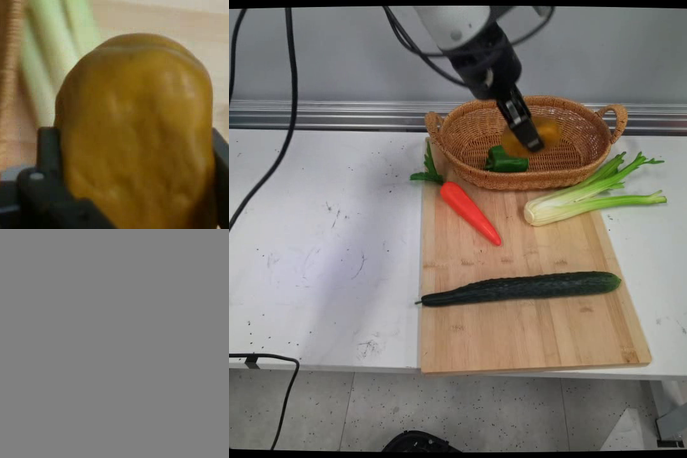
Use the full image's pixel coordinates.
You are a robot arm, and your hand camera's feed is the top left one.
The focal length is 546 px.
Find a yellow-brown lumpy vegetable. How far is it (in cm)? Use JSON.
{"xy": [136, 134], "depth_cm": 15.0}
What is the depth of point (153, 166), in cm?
14.8
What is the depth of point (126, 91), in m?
0.151
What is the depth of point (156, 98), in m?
0.149
